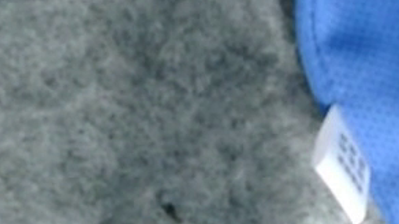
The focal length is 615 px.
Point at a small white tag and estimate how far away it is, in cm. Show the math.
Location: (344, 164)
Opposite edges: (320, 127), (366, 212)
Span in pixels = sqrt((366 - 320)^2 + (212 - 127)^2) = 97 px
Actual span: about 1.8 cm
Distance from the camera = focal length * actual span / span in pixels = 615 * 1.8 / 97 = 11.4 cm
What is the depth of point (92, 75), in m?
0.118
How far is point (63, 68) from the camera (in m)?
0.118
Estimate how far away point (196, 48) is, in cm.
11.9
